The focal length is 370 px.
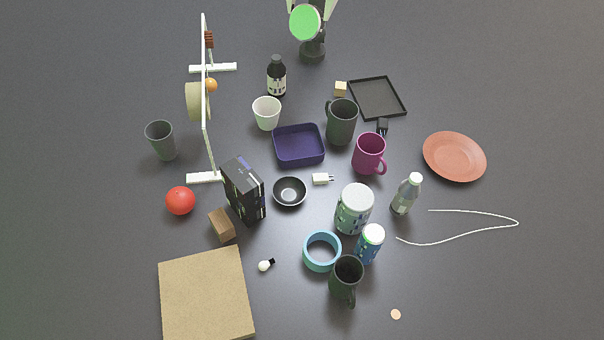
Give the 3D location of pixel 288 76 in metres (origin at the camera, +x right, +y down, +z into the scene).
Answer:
(-0.047, -0.321, 1.261)

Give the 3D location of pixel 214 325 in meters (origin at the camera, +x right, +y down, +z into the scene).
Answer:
(-0.185, 0.327, 0.773)

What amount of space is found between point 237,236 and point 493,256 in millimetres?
647

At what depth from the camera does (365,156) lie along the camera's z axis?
98.3 cm

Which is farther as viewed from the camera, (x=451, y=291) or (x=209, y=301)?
(x=451, y=291)

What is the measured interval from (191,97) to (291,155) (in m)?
0.318

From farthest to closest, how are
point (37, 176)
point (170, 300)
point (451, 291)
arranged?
point (37, 176) > point (451, 291) > point (170, 300)

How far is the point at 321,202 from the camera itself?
0.989 metres

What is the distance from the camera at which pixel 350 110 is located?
3.550ft

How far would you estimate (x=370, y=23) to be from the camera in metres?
1.456

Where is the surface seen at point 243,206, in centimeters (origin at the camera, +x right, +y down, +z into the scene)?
(-13.4, 8.5, 84.4)

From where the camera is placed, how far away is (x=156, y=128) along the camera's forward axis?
1000 mm

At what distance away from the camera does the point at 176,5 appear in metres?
1.463

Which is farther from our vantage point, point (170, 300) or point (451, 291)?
point (451, 291)

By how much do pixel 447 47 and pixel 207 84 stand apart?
3.010 ft

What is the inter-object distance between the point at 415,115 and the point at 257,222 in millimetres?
624

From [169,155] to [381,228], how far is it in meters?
0.607

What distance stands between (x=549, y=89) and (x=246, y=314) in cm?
125.7

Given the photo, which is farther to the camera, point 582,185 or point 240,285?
point 582,185

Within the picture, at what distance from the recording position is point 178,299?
799 mm

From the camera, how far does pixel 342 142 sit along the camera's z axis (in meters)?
1.091

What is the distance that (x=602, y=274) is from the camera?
91.4 centimetres

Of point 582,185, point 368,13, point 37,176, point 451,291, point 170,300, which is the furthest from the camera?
point 368,13
